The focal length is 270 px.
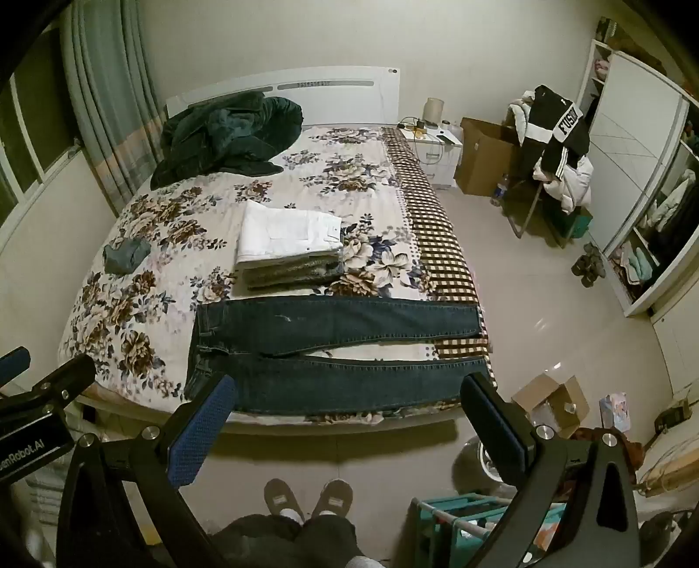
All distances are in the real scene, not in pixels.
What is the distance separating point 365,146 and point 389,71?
74.0 cm

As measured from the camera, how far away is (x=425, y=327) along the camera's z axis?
0.790 metres

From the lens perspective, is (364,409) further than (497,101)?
No

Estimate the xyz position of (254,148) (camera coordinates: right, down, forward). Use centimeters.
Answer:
(-53.0, -83.0, 125.1)

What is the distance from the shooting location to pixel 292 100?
5.034 feet

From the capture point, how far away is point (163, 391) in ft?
2.168

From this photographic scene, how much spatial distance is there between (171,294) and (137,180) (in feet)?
4.162

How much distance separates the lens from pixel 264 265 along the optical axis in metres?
0.763

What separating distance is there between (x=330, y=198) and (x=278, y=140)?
0.709 metres

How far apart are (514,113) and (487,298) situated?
1.459m

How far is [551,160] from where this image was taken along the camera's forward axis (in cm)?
125.1

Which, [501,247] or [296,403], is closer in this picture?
[296,403]

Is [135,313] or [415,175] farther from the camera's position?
[415,175]

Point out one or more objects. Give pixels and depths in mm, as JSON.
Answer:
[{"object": "floor", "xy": [568, 315], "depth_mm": 1466}]

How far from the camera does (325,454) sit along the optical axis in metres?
0.986

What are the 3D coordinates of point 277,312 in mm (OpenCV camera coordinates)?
(-223, 43, 794)

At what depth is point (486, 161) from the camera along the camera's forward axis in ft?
5.791

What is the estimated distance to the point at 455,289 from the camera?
2.836 ft
